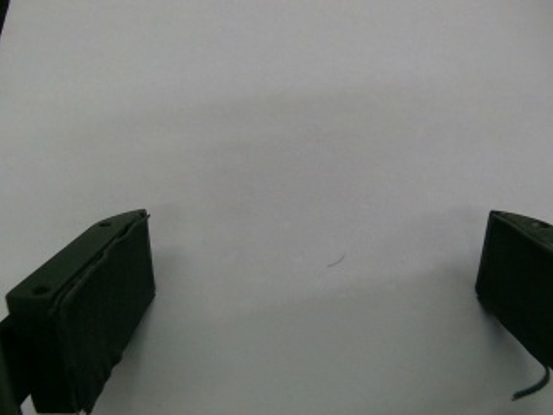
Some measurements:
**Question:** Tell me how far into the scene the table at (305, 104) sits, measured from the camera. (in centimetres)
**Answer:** 12.7

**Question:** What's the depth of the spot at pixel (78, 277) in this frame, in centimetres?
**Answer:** 6.4

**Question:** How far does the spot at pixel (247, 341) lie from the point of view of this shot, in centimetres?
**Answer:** 9.4

